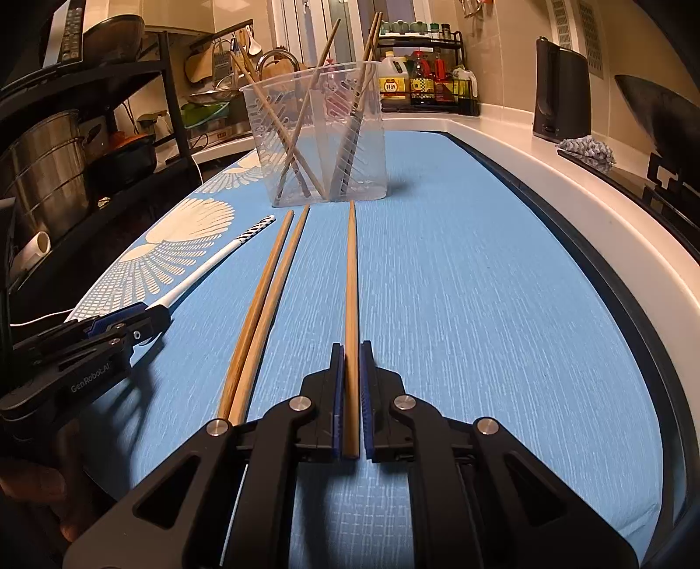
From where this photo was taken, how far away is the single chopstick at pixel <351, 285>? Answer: Around 17.2 centimeters.
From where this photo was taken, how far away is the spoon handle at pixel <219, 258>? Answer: Around 21.9 centimeters.
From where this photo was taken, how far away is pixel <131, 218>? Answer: Around 56.8 centimeters.
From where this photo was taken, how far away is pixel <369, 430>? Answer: Around 6.8 centimeters.
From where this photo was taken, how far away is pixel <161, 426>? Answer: Around 9.9 centimeters.
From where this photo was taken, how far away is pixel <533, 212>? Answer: Around 24.0 centimeters.
